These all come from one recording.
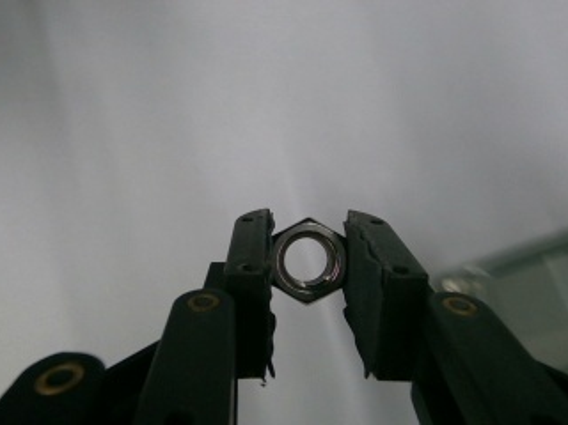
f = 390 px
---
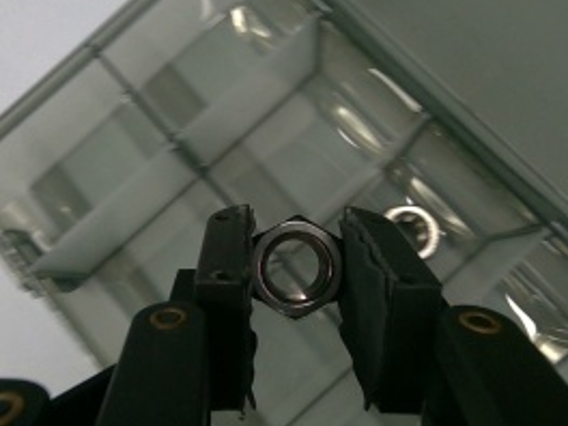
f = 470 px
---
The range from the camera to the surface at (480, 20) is 18.9 centimeters.
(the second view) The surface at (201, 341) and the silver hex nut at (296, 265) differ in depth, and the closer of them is the surface at (201, 341).
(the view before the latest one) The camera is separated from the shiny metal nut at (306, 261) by 15.0 centimeters.
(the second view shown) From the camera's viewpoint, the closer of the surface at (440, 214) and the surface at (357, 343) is the surface at (357, 343).
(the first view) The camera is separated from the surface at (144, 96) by 16.9 centimeters.
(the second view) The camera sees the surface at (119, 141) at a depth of 19.2 centimeters.
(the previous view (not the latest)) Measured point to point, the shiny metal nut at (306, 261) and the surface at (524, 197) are 8.6 centimeters apart.
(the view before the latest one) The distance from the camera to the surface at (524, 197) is 14.9 centimeters.
